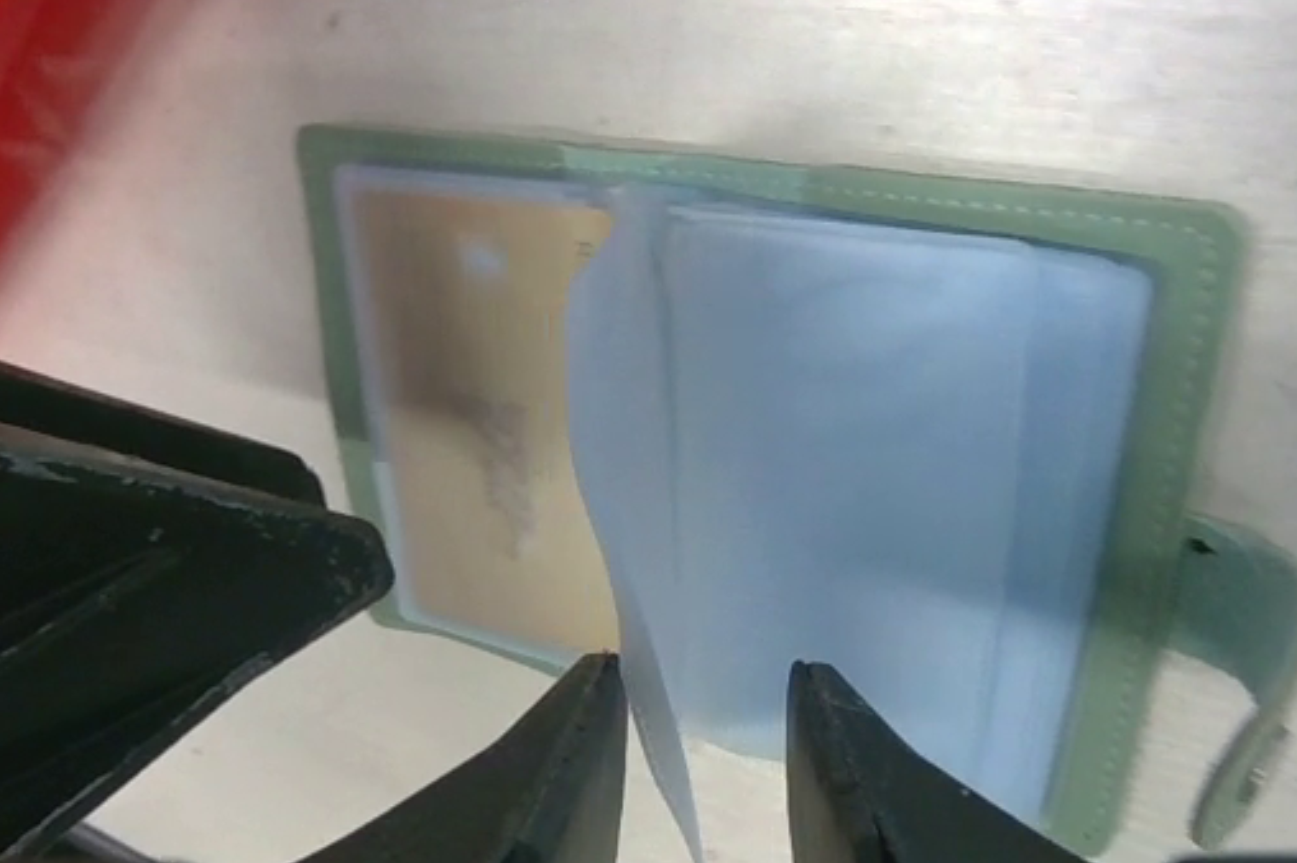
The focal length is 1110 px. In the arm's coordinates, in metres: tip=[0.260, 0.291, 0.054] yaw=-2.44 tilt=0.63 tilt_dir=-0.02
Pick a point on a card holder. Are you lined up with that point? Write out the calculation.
Card holder: pixel (767, 409)
Going straight down, the gripper lands at: (822, 558)
Offset right in the image ≈ -0.011 m
Offset up in the image ≈ 0.024 m
Image right, in the arm's axes = (cos(yaw), sin(yaw)) = (cos(-2.44), sin(-2.44)) = (-0.764, -0.645)
Image up, in the arm's axes = (-sin(yaw), cos(yaw)) = (0.645, -0.764)
Move = offset right × image right + offset up × image up = -0.011 × (-0.764, -0.645) + 0.024 × (0.645, -0.764) = (0.024, -0.011) m
Goal = tip + move = (0.260, 0.291) + (0.024, -0.011) = (0.284, 0.280) m
Length of the move = √(0.024² + (-0.011)²) = 0.026 m
Lined up (within 0.02 m)? 0.026 ≥ 0.02, so no
